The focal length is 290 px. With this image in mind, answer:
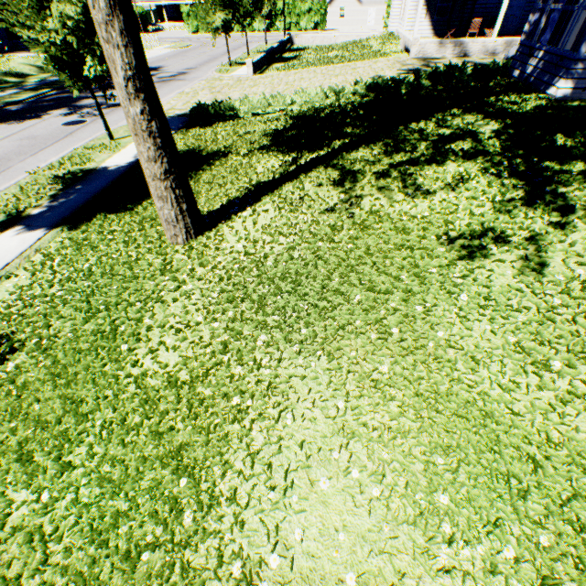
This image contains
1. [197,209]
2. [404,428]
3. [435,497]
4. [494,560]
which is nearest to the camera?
[494,560]

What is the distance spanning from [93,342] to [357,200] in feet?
17.7

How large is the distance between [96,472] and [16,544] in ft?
2.49

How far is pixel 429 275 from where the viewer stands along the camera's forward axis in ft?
14.1

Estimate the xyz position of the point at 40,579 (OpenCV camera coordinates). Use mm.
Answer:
(-2194, 2489, 2549)

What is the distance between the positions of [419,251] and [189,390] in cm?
399

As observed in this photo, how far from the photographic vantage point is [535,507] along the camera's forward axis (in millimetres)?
2338

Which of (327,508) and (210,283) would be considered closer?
(327,508)

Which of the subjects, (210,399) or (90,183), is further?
(90,183)

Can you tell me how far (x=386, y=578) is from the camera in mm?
2170

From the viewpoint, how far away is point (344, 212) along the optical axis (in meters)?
5.85

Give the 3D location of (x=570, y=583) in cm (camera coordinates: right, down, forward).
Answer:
(197, 206, 208)

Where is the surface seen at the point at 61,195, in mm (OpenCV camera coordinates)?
(-6763, -2852, 8570)

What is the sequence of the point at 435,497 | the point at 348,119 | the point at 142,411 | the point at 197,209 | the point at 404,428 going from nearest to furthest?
the point at 435,497 → the point at 404,428 → the point at 142,411 → the point at 197,209 → the point at 348,119

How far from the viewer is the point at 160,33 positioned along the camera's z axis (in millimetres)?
51938

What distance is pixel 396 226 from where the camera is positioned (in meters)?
5.19

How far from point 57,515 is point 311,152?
8.64m

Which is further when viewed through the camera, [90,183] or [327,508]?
[90,183]

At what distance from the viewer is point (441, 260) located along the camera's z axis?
4480 mm

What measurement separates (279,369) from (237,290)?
1.66 meters

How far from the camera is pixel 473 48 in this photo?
18250 mm

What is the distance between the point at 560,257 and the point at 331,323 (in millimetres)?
3563

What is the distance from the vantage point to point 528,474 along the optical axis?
255 cm
